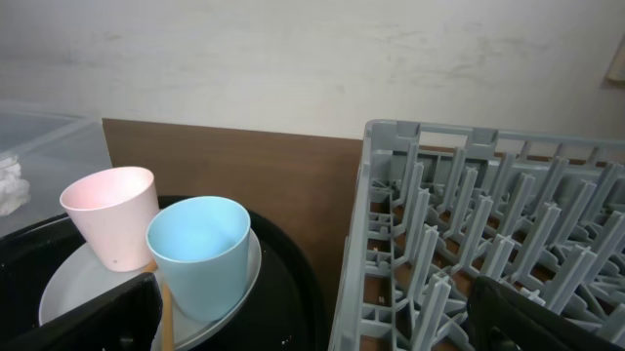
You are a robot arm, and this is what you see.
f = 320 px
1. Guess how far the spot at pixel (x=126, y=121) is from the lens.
70.3 cm
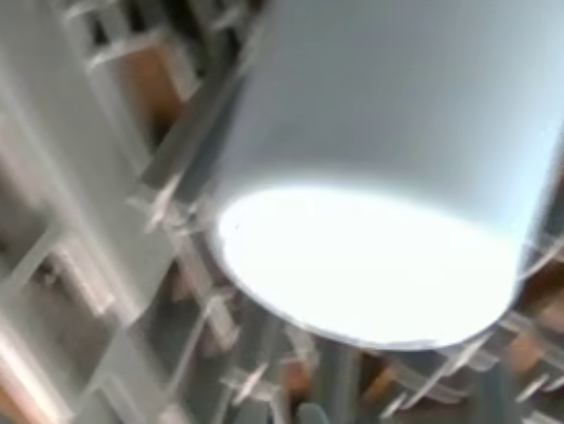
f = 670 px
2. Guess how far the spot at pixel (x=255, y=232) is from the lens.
12.0 cm
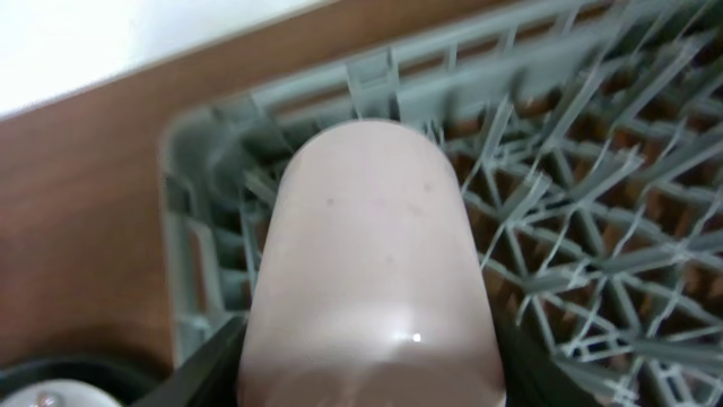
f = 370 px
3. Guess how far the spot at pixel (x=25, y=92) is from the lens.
40.4 cm
